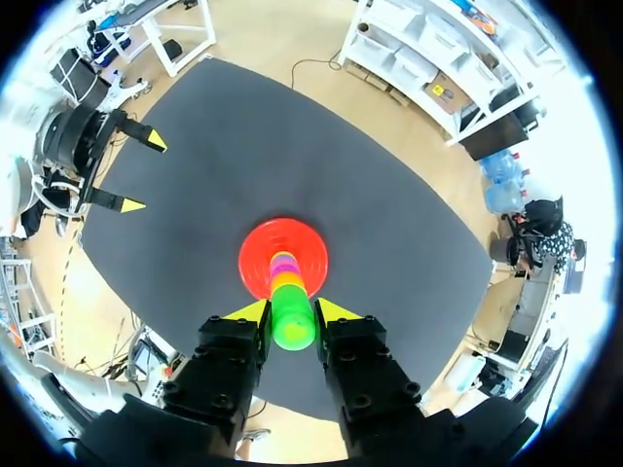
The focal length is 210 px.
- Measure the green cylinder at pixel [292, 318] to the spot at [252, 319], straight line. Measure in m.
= 0.022
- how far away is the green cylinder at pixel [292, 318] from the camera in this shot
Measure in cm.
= 10.1
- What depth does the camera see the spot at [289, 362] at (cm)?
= 38.2
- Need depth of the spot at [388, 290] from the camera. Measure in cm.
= 41.2
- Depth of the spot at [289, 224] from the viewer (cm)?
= 37.9
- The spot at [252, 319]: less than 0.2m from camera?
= Yes.
